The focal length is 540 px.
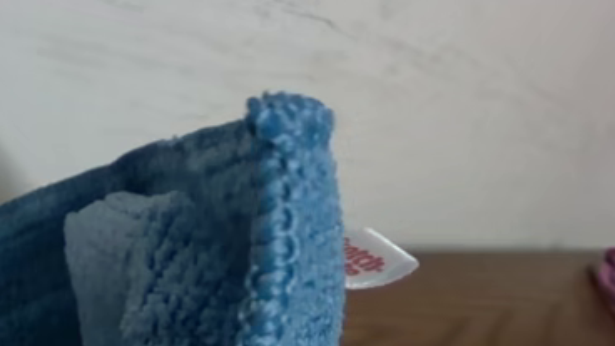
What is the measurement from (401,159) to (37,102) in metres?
0.273

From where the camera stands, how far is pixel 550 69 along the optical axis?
430 mm

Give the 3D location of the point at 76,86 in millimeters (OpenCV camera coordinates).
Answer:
(-108, -41, 245)

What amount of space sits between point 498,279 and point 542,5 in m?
0.289

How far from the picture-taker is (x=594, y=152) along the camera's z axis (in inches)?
23.69

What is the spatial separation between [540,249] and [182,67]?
2.146 feet

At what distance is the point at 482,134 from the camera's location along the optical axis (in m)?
0.456

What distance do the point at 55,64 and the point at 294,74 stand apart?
12.8cm

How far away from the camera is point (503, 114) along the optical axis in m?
0.450

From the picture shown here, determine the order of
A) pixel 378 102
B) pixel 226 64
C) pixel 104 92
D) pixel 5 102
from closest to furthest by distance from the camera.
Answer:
pixel 5 102, pixel 104 92, pixel 226 64, pixel 378 102

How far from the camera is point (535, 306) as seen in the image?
565mm

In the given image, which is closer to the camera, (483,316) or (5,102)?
(5,102)

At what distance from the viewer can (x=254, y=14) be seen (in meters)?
0.265

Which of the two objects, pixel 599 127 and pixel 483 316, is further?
pixel 599 127

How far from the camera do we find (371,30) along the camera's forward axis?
1.021ft

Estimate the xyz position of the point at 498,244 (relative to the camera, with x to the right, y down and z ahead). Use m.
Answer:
(0.231, 0.088, 0.682)

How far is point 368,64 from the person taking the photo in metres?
0.330

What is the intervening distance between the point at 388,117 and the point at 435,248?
25.5 cm

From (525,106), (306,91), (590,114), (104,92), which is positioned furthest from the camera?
(590,114)

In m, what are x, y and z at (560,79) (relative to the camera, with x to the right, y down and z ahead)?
(0.198, -0.073, 0.452)

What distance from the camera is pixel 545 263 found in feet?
2.219

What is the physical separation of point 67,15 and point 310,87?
0.471 ft
